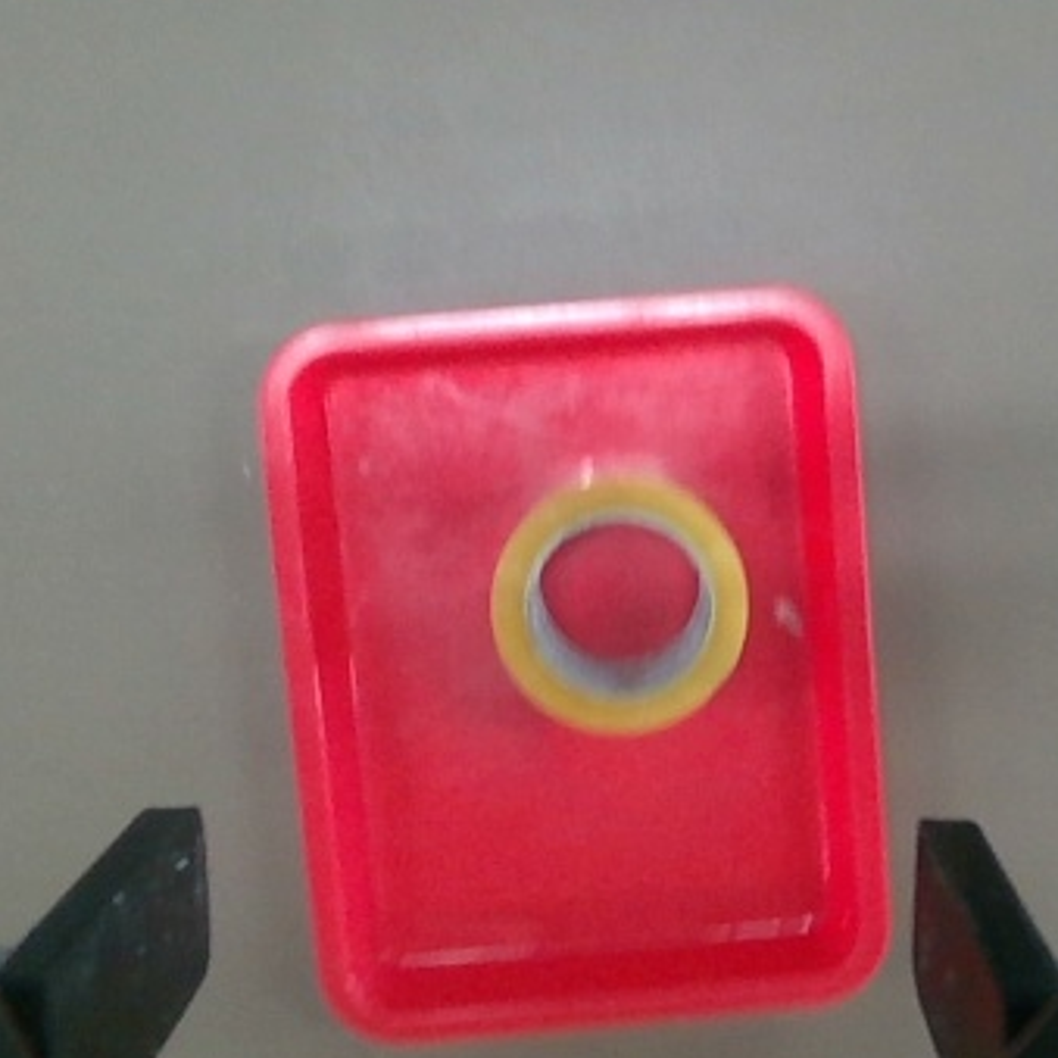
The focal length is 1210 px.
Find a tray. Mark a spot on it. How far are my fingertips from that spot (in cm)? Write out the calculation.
Where the fingertips would meet: at (571, 847), depth ≈ 16.4 cm
Tray: at (394, 872), depth ≈ 58.0 cm
Ahead = object depth − fingertip depth = 58.0 − 16.4 = 41.6 cm
Right of the fingertips ≈ -11.3 cm
Down from the fingertips ≈ 16.4 cm
Total distance = √(ahead² + right² + down²) = √(41.6² + (-11.3)² + 16.4²) = 46.1 cm
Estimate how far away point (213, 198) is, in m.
0.558
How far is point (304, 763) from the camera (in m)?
0.547
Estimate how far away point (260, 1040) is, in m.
0.586
